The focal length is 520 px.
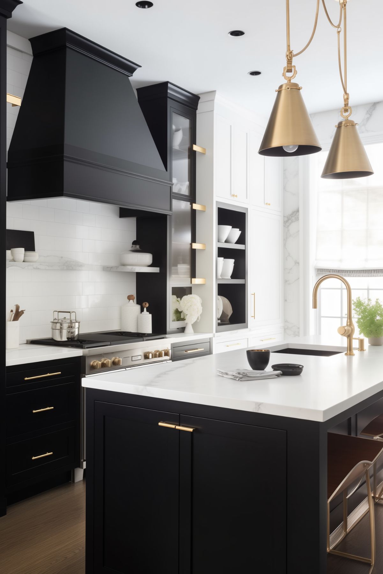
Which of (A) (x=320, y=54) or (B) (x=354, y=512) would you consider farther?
(A) (x=320, y=54)

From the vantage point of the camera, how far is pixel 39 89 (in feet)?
12.2

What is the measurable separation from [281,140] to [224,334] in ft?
10.7

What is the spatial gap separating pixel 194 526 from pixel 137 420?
42cm

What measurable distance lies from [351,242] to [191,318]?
207 cm

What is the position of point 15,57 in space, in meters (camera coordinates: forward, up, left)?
(3.75, 1.65, 1.26)

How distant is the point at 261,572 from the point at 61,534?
1520 millimetres

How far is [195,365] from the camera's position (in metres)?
2.49

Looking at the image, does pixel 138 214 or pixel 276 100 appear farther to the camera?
pixel 138 214

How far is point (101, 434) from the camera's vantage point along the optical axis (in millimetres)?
2080

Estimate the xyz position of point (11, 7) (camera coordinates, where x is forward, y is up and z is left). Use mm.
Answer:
(3213, 1719, 1105)

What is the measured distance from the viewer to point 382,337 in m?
3.37

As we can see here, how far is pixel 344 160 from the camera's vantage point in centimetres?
250

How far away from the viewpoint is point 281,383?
6.63 feet

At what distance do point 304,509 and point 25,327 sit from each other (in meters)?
2.78

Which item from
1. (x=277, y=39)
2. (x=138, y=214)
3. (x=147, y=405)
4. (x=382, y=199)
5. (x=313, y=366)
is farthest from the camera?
(x=382, y=199)

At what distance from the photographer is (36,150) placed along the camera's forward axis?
3572 mm

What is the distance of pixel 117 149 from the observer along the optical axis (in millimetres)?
3936

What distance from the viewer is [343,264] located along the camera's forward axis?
567cm

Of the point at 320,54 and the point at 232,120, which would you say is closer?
the point at 320,54

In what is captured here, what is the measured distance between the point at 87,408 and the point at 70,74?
2538mm

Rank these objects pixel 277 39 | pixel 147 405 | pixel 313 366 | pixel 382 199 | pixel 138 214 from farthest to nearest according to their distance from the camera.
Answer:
pixel 382 199, pixel 138 214, pixel 277 39, pixel 313 366, pixel 147 405

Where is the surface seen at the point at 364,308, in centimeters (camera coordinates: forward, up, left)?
(334, -14, -111)
